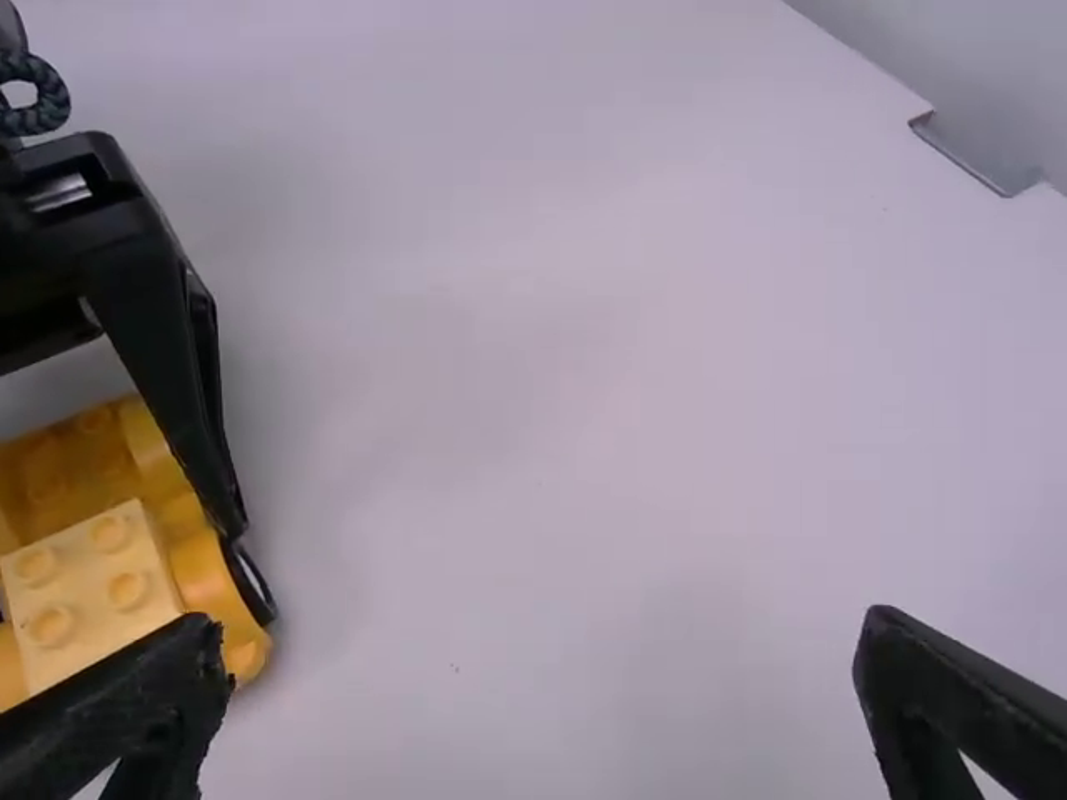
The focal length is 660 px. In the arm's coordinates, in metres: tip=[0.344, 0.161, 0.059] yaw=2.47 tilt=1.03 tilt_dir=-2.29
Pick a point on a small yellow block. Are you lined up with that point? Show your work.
Small yellow block: at (90, 587)
Where the gripper would land, going straight down: (509, 733)
Error right in the picture: about -0.100 m
Error up in the picture: about 0.025 m
Picture right, in the arm's axes = (cos(yaw), sin(yaw)) = (cos(2.47), sin(2.47)) = (-0.783, 0.622)
Picture up, in the arm's axes = (-sin(yaw), cos(yaw)) = (-0.622, -0.783)
Move = error right * picture right + error up * picture up = -0.100 * (-0.783, 0.622) + 0.025 * (-0.622, -0.783) = (0.063, -0.082) m
Target = tip + move = (0.344, 0.161) + (0.063, -0.082) = (0.407, 0.079) m
Distance to move = sqrt(0.063^2 + (-0.082)^2) = 0.103 m
Lined up (within 0.02 m)? 0.103 >= 0.02, so no
